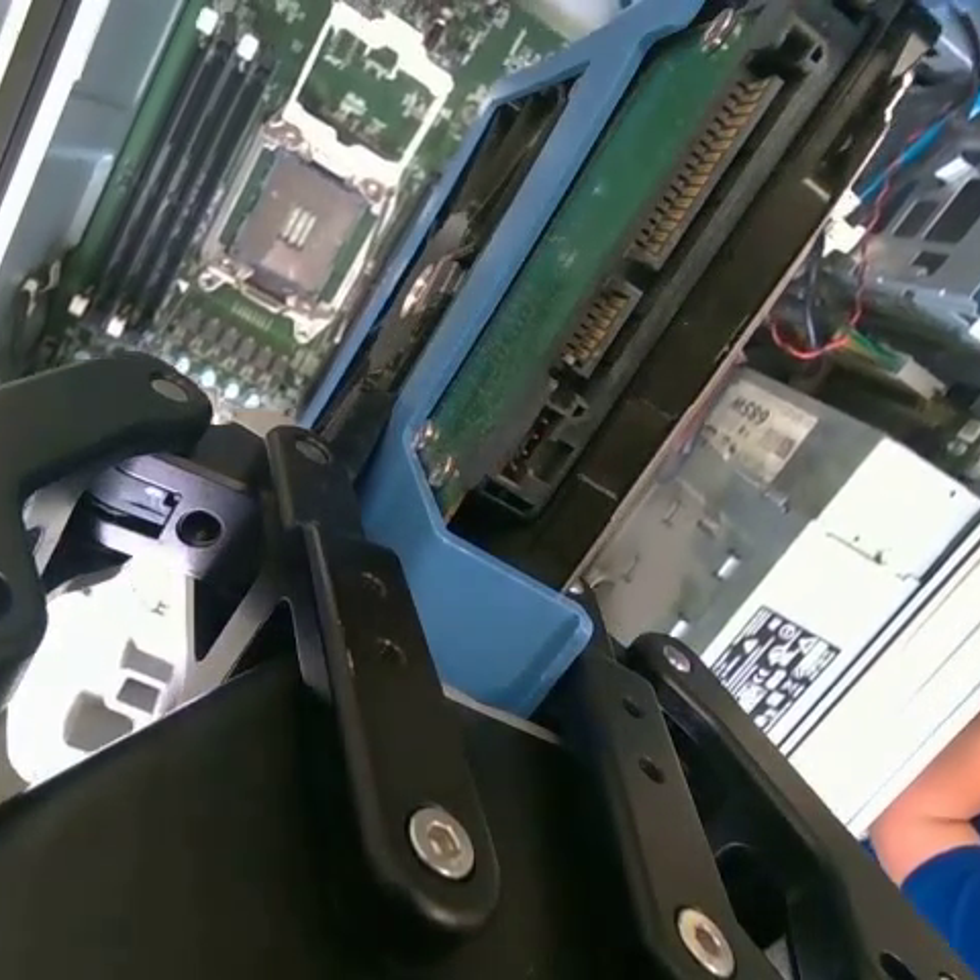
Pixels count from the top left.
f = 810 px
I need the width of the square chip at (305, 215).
approx. 5.0 cm
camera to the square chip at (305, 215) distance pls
approx. 42.0 cm
